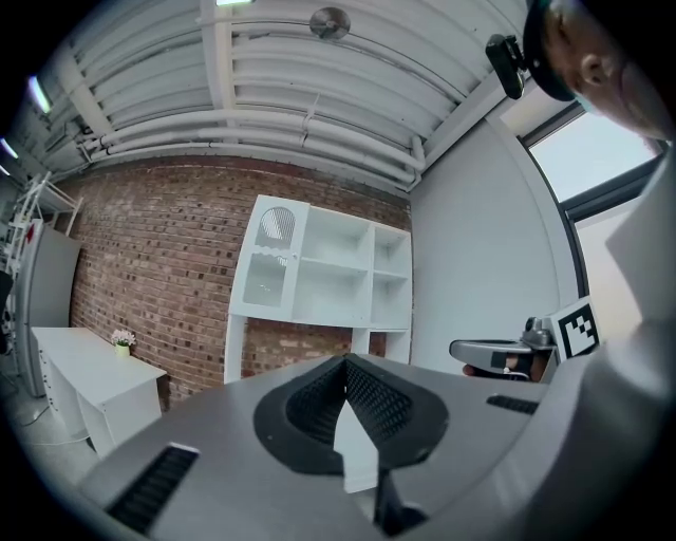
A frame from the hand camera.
Of the pair the surface at (211, 323) and the surface at (433, 186), the one farther out is the surface at (433, 186).
Of the pair the door at (266, 268) and the surface at (312, 357), the one farther out is the surface at (312, 357).
Of the pair the surface at (273, 242) and the surface at (335, 260), the one farther out is the surface at (335, 260).
